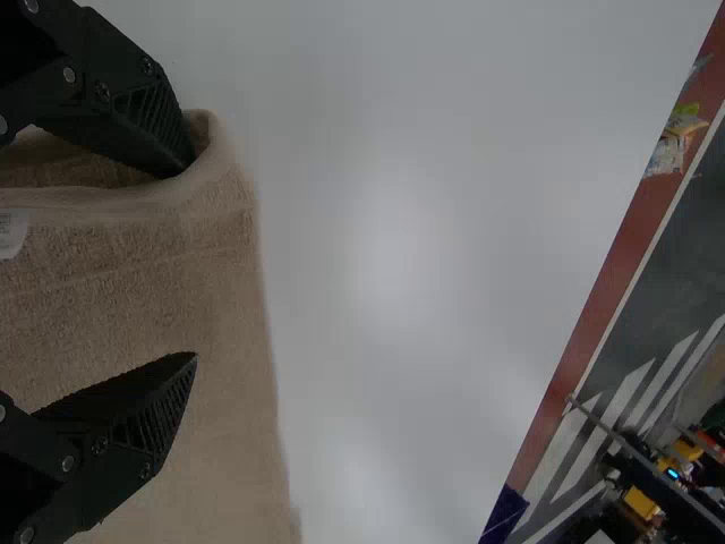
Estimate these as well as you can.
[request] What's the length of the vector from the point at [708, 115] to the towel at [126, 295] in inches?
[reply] I get 117.7 inches.
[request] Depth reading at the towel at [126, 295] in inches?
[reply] The towel at [126, 295] sits about 8.4 inches away.
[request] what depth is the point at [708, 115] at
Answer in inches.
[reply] I'd estimate 91.7 inches.
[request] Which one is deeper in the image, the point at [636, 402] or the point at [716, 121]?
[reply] The point at [636, 402], by depth.
